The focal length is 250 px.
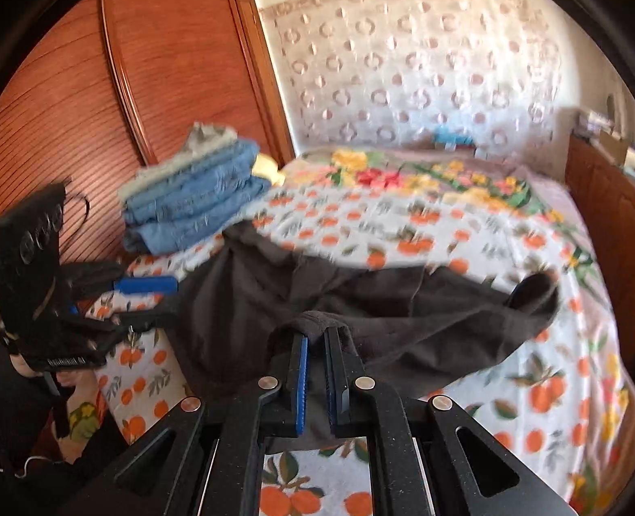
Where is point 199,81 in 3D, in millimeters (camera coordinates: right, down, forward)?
(-490, -757, 788)

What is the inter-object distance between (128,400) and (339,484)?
19.9cm

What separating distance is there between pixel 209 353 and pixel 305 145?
222.9 centimetres

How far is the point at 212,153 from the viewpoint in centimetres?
36.8

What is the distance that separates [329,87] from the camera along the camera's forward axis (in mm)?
1654

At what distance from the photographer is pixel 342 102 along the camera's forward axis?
5.588 feet

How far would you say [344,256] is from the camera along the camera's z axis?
0.264 metres

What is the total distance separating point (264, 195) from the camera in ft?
1.473

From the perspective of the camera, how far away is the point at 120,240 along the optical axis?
679 mm

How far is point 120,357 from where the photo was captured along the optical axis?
7.88 inches

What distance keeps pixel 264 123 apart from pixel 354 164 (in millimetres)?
534

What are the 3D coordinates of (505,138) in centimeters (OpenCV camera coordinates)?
(131.2, -85.8, 125.4)

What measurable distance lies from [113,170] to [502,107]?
2.141m

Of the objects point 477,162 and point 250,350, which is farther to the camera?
point 477,162

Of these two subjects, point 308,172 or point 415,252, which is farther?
point 308,172

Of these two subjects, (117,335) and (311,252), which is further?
(311,252)

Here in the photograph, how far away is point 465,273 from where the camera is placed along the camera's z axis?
20.8cm

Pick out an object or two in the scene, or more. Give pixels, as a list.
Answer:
- wooden wardrobe [94, 96]
- pants [358, 311]
